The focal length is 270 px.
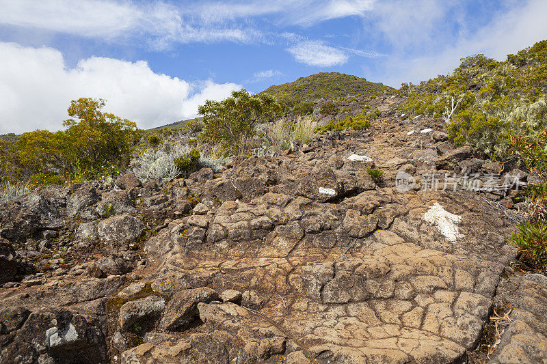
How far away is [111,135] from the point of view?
37.2 feet

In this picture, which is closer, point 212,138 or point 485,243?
point 485,243

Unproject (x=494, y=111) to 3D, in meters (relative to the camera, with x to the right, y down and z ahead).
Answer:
(7.27, -2.32, 8.86)

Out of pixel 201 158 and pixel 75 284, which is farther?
pixel 201 158

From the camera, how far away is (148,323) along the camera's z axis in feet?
9.36

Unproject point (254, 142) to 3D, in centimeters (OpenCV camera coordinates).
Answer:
(-88, -178, 1212)

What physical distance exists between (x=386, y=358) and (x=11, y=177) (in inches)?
531

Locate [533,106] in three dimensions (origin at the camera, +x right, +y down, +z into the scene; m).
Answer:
(6.94, -2.01, 7.18)

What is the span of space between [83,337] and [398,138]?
1186 cm

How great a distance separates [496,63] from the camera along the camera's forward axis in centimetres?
3145

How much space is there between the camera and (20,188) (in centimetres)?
712

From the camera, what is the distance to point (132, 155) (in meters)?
11.0

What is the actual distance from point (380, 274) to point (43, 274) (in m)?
4.64

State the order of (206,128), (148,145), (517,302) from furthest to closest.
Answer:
(148,145)
(206,128)
(517,302)

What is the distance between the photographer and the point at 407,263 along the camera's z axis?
12.2ft

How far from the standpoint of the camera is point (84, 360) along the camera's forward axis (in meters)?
2.39

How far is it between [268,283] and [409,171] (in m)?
4.99

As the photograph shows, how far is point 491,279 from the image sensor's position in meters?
3.28

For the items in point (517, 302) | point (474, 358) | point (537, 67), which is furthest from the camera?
point (537, 67)

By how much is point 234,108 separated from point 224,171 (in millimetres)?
4413

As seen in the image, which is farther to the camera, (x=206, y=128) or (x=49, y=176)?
(x=206, y=128)

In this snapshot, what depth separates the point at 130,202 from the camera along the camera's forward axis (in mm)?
5684

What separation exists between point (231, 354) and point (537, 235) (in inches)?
168
